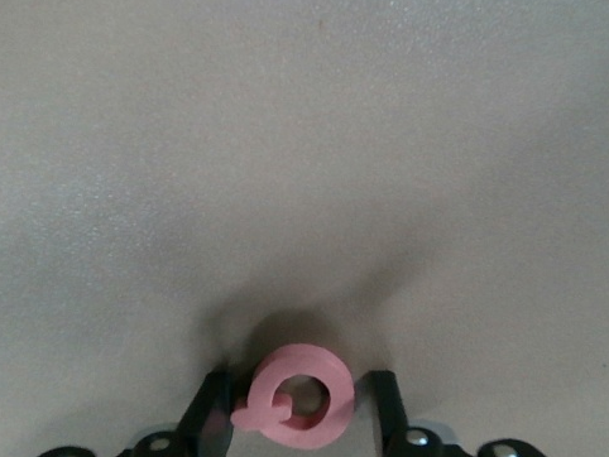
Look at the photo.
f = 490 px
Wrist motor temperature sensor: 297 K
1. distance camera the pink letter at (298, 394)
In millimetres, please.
155 mm
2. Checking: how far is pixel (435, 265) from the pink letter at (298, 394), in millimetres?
59 mm
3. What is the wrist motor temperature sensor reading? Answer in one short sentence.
The wrist motor temperature sensor reads 297 K.
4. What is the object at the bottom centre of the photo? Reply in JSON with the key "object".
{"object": "pink ring-shaped piece that looks like a letter Q"}
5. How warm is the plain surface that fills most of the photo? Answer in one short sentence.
I can't tell the surface's temperature from a photo.
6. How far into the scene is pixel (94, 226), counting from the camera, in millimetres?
148 mm
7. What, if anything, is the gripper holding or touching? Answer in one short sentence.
The gripper has a pink, ring-shaped letter-like piece between its black fingers.
